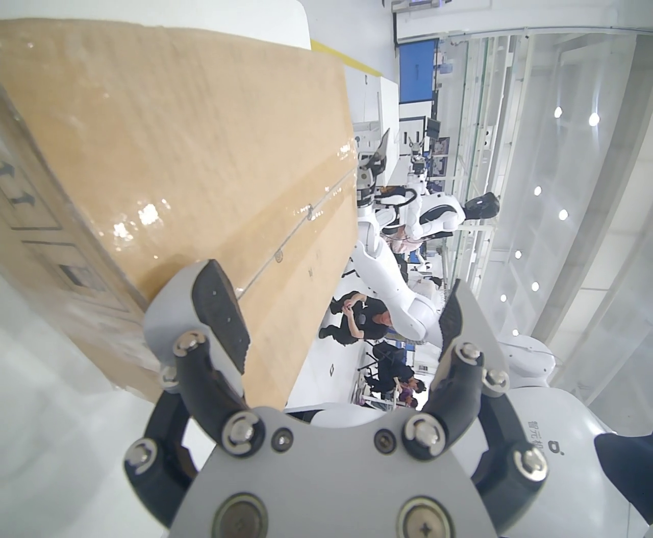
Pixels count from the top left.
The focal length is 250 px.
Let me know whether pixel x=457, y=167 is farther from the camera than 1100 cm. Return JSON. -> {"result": false}
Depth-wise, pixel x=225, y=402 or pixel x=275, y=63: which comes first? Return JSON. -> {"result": "pixel x=225, y=402"}
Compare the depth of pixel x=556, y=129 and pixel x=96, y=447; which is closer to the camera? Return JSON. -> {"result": "pixel x=96, y=447"}
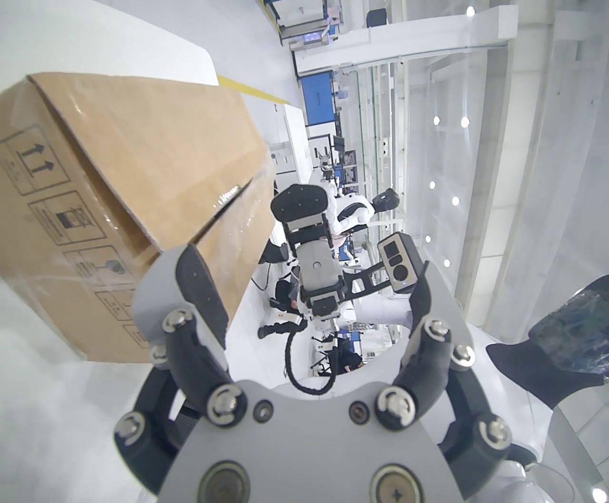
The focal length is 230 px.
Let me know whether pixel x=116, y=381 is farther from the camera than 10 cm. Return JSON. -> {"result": true}
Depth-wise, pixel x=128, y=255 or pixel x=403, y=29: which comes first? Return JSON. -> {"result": "pixel x=128, y=255"}
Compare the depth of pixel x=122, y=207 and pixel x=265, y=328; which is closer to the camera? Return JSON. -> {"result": "pixel x=122, y=207"}
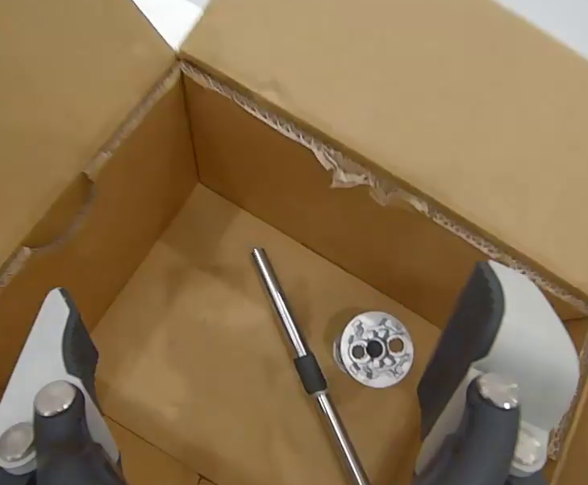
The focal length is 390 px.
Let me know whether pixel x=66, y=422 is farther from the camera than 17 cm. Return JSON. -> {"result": false}
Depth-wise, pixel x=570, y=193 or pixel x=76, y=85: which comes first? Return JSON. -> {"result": "pixel x=76, y=85"}
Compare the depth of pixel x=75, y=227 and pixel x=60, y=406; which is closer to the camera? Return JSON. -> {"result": "pixel x=60, y=406"}
